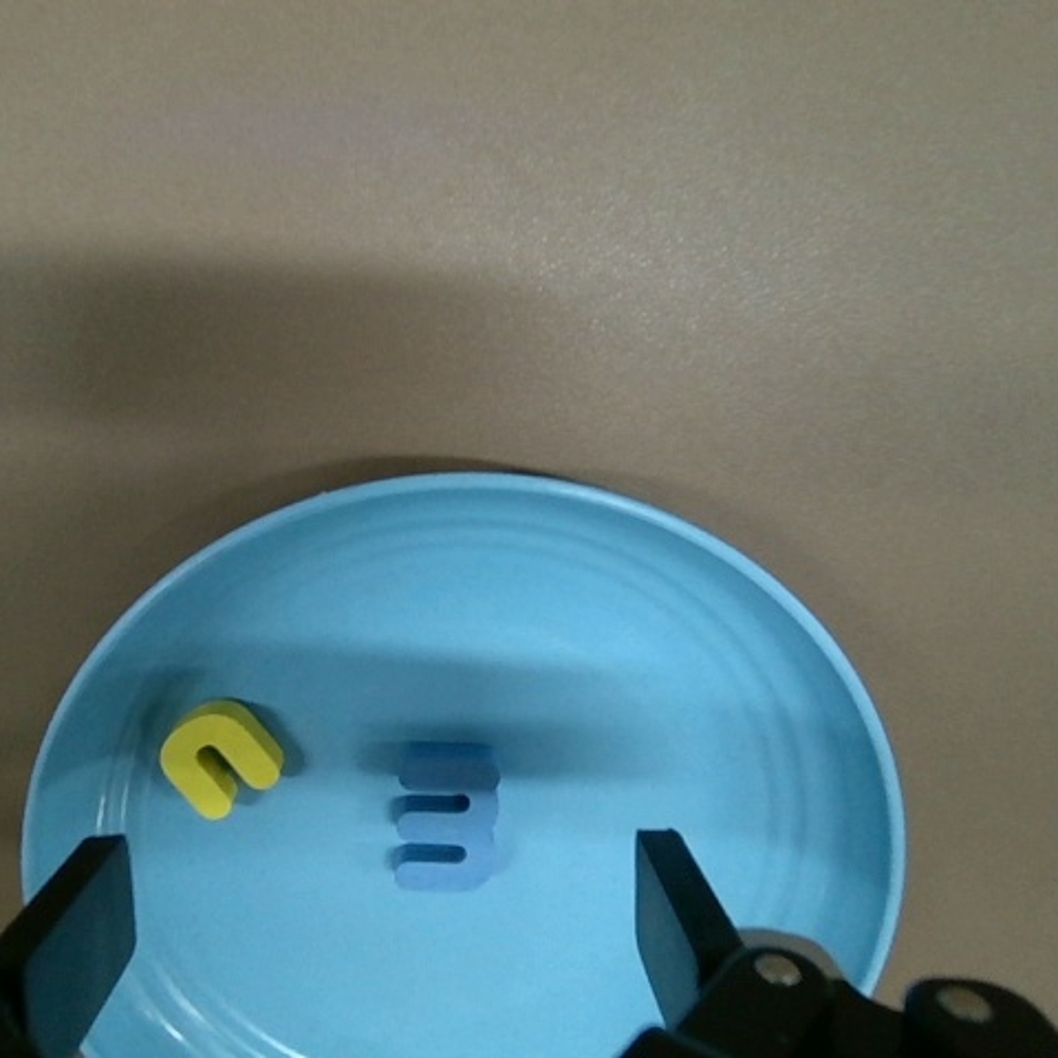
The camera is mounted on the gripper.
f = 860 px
So that the arms' paths don't cross, which object should the left-hand arm in the image handle, the small yellow letter seen at <223, 757> or the blue letter seen at <446, 816>? The small yellow letter
If this photo were flipped top-to-bottom, which side of the small yellow letter seen at <223, 757> would the blue letter seen at <446, 816> be on: right or left? Right
Imagine wiping the image blank with a sideways stroke beginning at the left border. Does the blue plate seen at <726, 660> vanish ahead of the centre point? No
